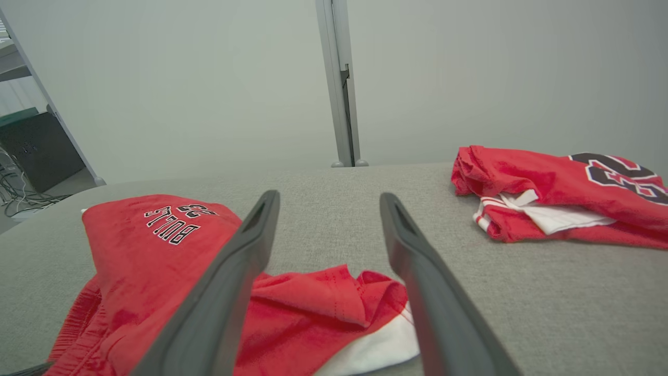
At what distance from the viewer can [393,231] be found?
8.8 centimetres

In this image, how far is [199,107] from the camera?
0.769 m

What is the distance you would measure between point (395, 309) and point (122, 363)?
18.0 centimetres

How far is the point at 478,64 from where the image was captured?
0.587 m

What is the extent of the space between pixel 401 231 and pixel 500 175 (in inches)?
10.42

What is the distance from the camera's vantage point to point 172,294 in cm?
19.7

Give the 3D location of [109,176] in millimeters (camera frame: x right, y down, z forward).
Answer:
(-890, -38, 993)

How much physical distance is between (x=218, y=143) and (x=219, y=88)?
0.178m

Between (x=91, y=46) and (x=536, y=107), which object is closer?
(x=536, y=107)

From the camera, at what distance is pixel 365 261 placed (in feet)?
0.804

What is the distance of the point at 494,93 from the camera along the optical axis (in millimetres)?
612

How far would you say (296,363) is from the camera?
0.517ft

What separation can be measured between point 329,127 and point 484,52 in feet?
1.359

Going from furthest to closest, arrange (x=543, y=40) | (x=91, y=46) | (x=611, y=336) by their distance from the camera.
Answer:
(x=91, y=46) → (x=543, y=40) → (x=611, y=336)

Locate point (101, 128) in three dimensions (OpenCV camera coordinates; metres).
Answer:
(-0.819, -0.202, 0.878)

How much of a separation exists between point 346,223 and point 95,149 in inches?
44.21

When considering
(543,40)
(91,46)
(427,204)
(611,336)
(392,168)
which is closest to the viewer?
(611,336)

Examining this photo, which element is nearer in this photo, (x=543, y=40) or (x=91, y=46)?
(x=543, y=40)

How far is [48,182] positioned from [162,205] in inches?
87.91

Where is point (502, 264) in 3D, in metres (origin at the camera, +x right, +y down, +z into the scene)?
(0.151, 0.070, 0.224)

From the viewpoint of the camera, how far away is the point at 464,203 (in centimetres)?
30.8

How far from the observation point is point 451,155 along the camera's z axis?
70.9 centimetres
